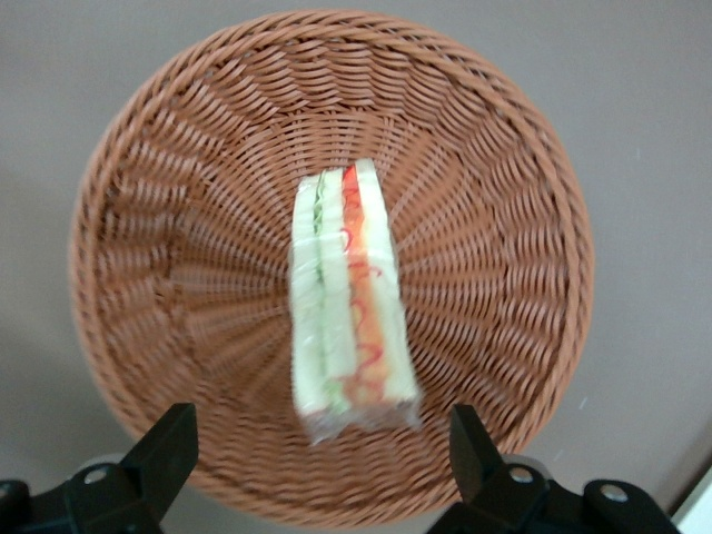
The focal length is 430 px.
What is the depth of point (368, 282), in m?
0.18
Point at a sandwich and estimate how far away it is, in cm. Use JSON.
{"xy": [344, 299], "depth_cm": 18.0}
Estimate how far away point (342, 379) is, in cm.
16.5
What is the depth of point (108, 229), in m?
0.24
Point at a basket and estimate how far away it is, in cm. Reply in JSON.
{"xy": [168, 223], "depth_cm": 27.5}
